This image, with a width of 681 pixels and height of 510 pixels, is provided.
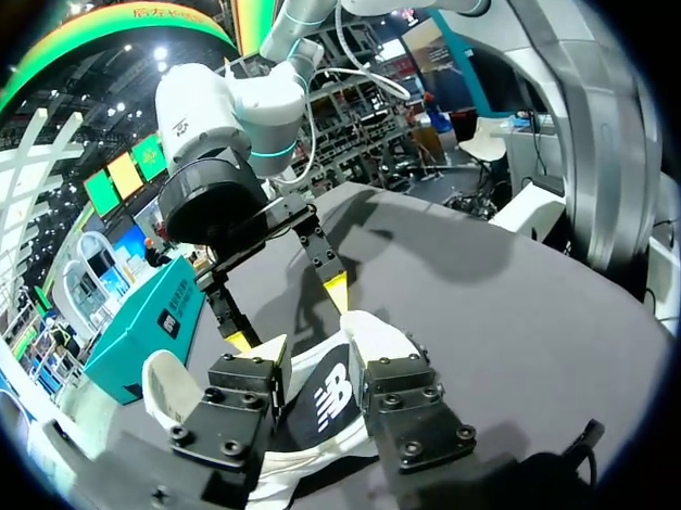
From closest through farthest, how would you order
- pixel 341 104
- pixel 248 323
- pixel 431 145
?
1. pixel 248 323
2. pixel 341 104
3. pixel 431 145

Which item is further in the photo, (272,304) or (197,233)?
(272,304)

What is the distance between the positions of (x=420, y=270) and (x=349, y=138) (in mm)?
2263

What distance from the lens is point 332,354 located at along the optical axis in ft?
0.53

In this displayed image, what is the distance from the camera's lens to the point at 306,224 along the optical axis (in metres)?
0.18

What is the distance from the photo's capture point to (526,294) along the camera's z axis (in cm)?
19.4

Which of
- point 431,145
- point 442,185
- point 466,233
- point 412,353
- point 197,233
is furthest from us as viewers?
point 431,145

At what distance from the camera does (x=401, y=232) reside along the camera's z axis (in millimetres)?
417

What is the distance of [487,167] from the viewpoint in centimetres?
180.5

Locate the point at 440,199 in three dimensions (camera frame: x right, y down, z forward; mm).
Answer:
(953, -528, 2000)

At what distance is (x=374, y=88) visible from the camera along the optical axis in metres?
2.17

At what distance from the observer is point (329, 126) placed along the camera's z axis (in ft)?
6.79

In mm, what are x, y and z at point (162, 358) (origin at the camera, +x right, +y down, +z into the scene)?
(-112, 67, 102)

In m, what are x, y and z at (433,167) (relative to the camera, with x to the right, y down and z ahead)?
(1.183, -1.093, 2.581)

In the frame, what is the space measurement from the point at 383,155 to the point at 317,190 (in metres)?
0.88

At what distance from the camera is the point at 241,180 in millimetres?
150

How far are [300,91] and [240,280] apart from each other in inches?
18.74

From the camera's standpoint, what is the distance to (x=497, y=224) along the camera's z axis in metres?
0.62

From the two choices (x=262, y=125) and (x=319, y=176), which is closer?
(x=262, y=125)

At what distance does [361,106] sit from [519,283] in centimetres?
262.8

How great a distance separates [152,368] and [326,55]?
2.62 m

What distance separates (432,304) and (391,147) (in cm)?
297.4

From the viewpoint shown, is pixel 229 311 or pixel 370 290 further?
pixel 370 290
